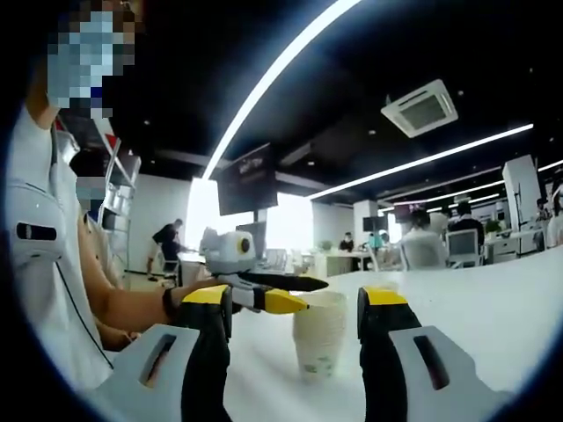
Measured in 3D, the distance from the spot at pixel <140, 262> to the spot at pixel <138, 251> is 0.3 m.
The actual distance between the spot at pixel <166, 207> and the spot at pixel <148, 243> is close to 1.1 m.
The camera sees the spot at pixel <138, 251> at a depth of 3.5 m.
